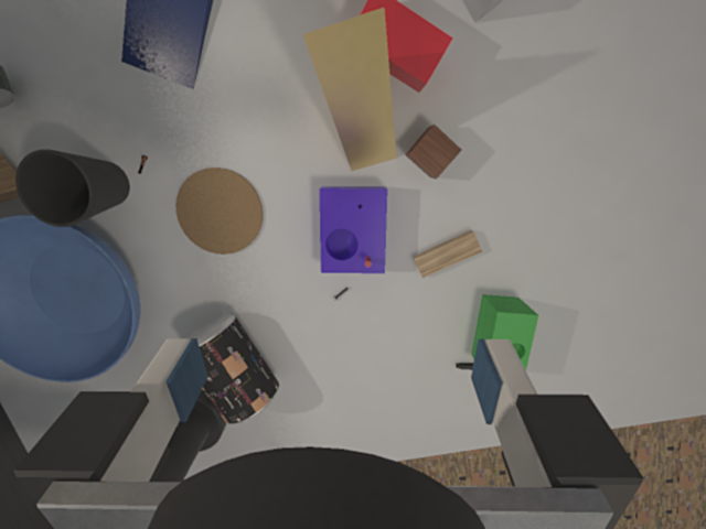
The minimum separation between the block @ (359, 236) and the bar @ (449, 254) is 3 cm.
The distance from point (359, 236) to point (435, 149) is 12 cm.
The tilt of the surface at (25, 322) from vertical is 54 degrees.
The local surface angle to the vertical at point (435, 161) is 90 degrees.
